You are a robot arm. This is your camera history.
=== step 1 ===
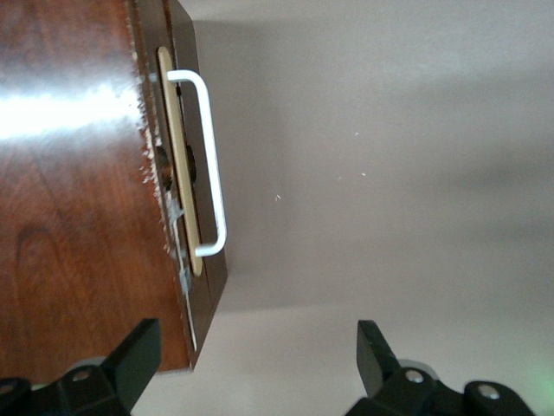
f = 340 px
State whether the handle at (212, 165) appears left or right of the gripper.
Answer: Left.
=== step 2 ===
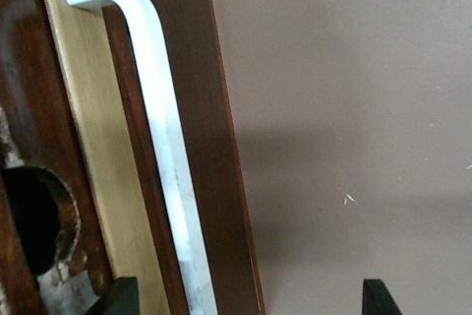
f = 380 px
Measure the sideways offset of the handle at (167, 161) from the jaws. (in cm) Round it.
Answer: 3cm left.
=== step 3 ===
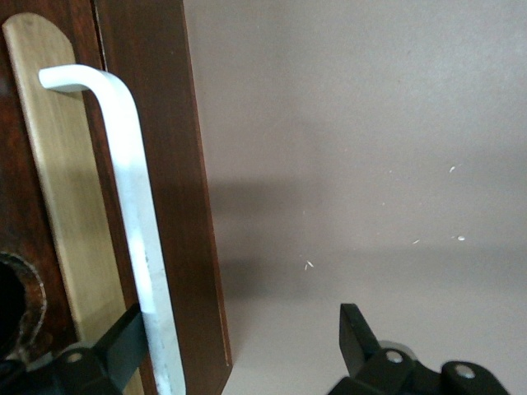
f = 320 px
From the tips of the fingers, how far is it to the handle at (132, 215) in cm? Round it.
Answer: 8cm.
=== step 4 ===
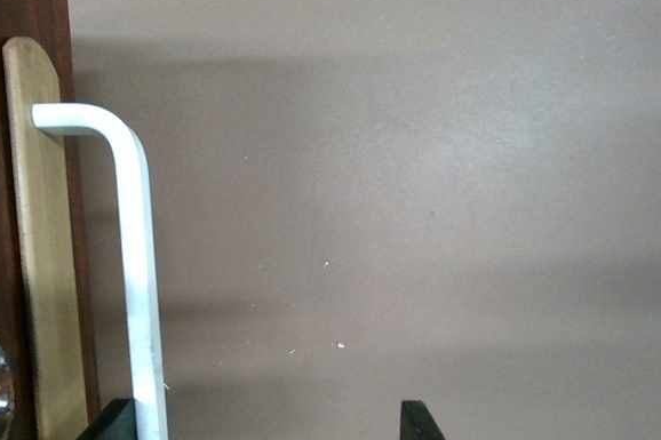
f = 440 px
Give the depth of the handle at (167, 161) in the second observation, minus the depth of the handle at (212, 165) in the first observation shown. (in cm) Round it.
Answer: -15cm.
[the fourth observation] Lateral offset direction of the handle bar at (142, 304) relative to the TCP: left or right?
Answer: Left.
